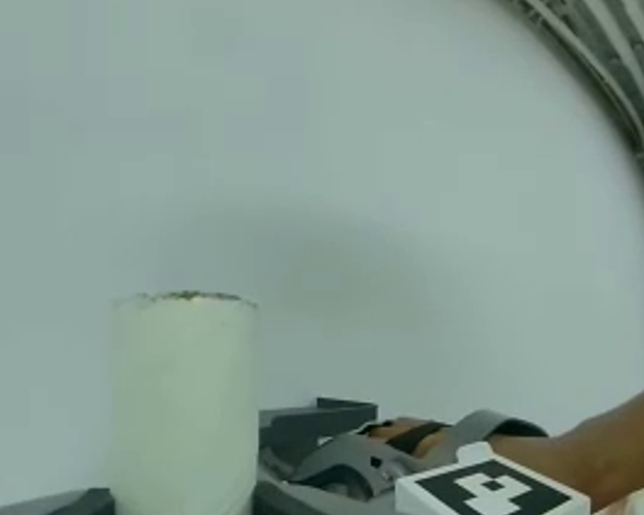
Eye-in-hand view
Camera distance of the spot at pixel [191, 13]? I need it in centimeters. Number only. 41.1
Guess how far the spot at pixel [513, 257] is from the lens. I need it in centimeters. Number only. 71.0
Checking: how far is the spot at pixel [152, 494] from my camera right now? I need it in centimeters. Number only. 8.1
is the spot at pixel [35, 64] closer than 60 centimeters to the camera yes
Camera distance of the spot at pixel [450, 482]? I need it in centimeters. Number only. 15.8
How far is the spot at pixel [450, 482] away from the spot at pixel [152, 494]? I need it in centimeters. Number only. 13.6
